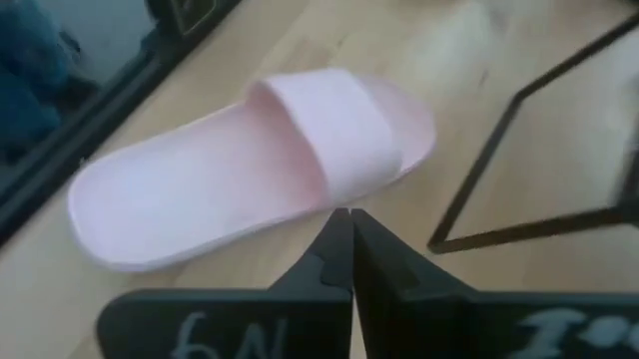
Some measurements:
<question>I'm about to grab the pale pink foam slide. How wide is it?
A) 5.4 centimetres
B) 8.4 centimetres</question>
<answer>B</answer>
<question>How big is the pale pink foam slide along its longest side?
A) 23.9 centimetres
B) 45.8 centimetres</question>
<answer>A</answer>
